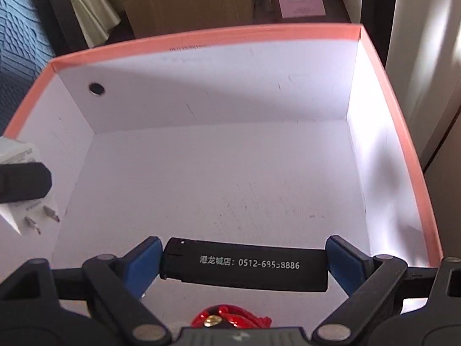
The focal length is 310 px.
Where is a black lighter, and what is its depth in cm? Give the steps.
Pixel: (244, 265)
Edges: (242, 289), (246, 244)
Span in pixels = √((246 - 242)² + (289 - 244)²) = 45 px
Actual span ≈ 1.9 cm
Depth = focal length × actual span / span in pixels = 310 × 1.9 / 45 = 13.1 cm
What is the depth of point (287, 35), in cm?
24.3
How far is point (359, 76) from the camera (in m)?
0.257
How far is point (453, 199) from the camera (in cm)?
34.1
